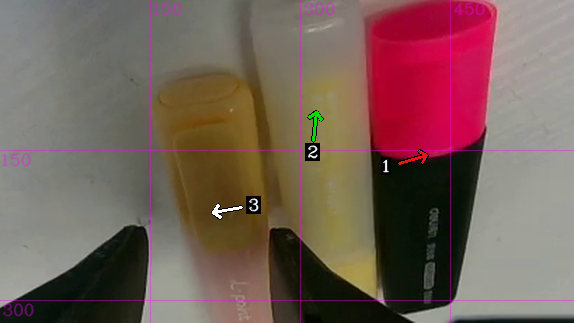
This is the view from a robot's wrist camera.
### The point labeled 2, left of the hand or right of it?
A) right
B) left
A) right

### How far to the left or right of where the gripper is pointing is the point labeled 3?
0.002 meters right

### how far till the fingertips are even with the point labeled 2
0.008 meters

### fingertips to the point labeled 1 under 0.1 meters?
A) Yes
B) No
A) Yes

